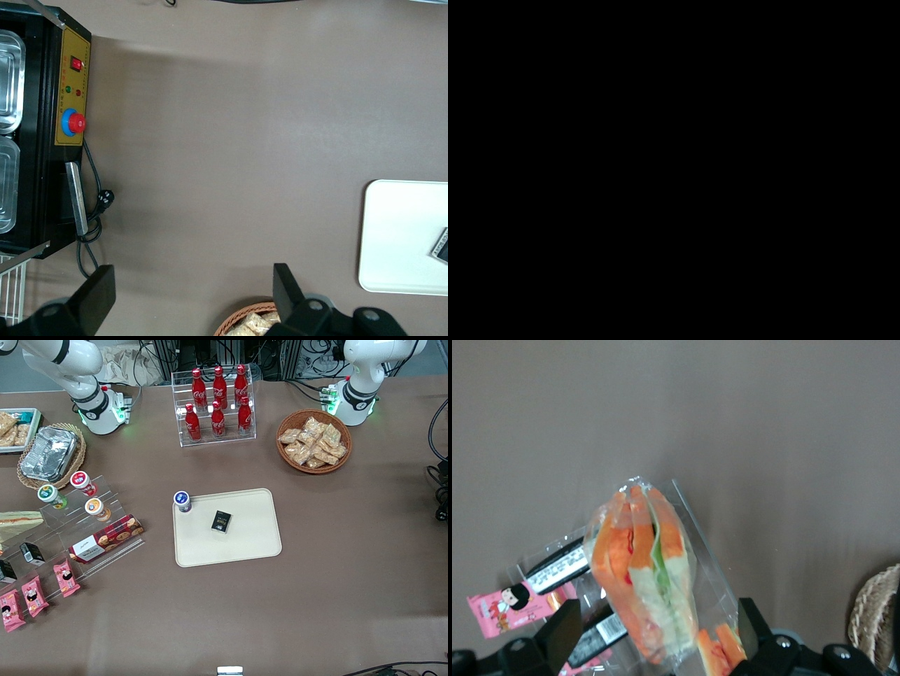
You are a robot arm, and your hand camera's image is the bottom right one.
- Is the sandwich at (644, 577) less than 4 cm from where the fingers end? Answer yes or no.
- yes
